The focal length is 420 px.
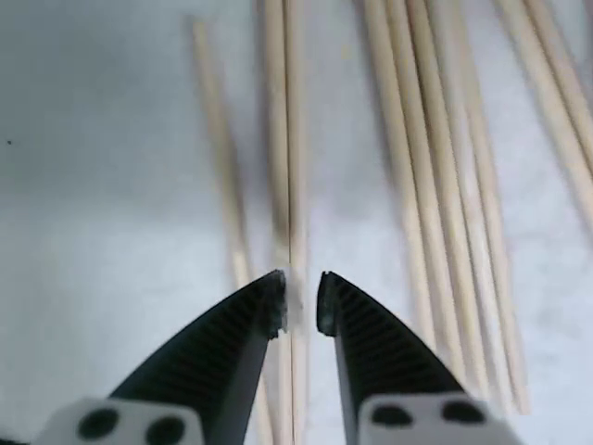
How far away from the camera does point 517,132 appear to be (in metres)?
0.152

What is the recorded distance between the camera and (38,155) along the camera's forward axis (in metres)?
0.158

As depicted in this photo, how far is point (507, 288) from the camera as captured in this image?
173 mm

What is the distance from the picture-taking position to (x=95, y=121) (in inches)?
6.08

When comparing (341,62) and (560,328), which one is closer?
(341,62)

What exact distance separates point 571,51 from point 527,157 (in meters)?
0.041

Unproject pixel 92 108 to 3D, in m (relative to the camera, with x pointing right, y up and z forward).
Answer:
(-0.078, 0.042, 0.153)

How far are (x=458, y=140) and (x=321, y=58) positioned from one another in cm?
5.5

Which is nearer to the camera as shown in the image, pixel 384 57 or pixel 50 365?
pixel 384 57

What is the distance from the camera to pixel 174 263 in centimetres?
17.5

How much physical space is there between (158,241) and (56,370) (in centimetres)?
8.2

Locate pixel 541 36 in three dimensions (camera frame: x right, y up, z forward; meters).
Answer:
(0.083, 0.065, 0.147)

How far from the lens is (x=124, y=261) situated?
174 millimetres

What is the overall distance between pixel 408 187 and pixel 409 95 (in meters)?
0.032

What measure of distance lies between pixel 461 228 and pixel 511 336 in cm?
6.3

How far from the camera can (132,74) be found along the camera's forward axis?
0.149m

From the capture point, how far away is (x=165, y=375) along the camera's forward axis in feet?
0.303

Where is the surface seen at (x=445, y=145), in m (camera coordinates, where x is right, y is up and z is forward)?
(0.049, 0.027, 0.147)

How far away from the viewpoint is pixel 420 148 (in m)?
0.147

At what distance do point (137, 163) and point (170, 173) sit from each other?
12mm
